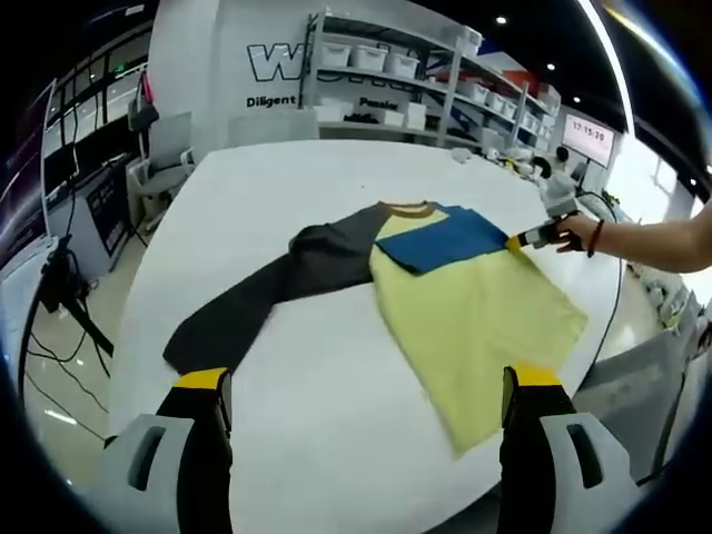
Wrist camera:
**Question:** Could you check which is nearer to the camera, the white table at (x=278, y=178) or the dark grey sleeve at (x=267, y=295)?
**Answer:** dark grey sleeve

